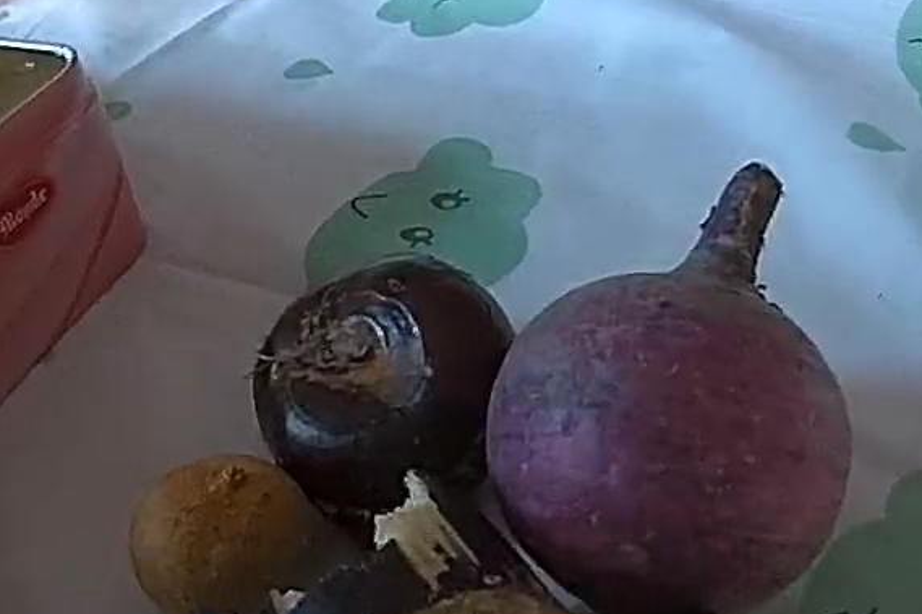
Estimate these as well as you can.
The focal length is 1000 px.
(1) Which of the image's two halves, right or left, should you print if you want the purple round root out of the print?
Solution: left
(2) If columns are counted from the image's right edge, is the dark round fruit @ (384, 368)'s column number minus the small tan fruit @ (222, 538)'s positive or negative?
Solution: negative
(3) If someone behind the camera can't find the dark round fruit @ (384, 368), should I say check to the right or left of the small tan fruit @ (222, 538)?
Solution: right
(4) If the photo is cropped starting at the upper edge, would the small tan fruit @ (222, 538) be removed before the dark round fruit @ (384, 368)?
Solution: no
